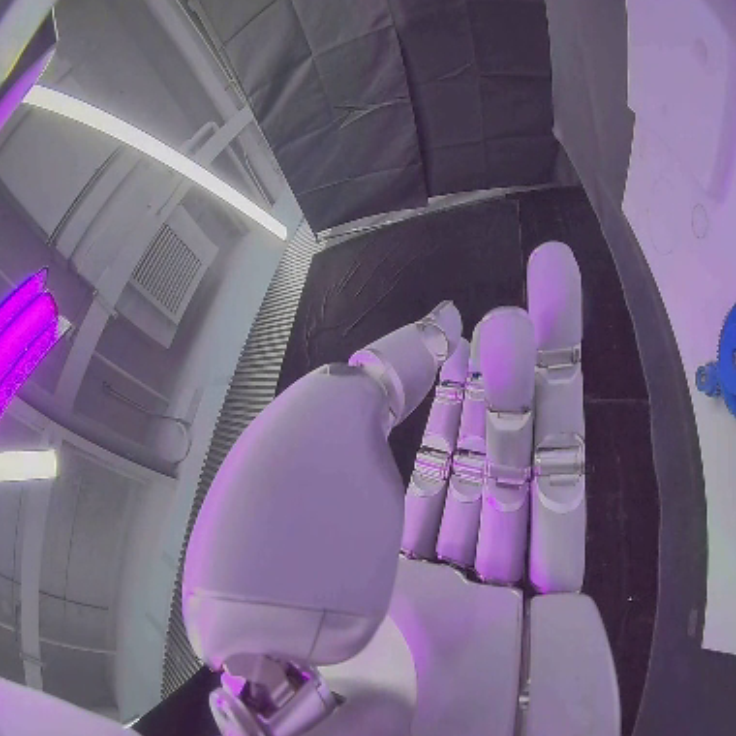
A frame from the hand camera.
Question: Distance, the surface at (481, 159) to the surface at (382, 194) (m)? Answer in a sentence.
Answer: A string stretched from the surface at (481, 159) to the surface at (382, 194) would measure 0.538m.

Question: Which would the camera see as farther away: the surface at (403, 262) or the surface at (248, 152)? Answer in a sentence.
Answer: In terms of distance to the camera, between the surface at (403, 262) and the surface at (248, 152) the larger belongs to the surface at (248, 152).

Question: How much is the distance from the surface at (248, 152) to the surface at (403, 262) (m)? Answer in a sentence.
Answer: Going straight from the surface at (248, 152) to the surface at (403, 262) covers 2.170m.

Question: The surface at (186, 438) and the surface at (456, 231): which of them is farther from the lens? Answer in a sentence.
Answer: Between the surface at (186, 438) and the surface at (456, 231), the object deeper in the scene is the surface at (186, 438).

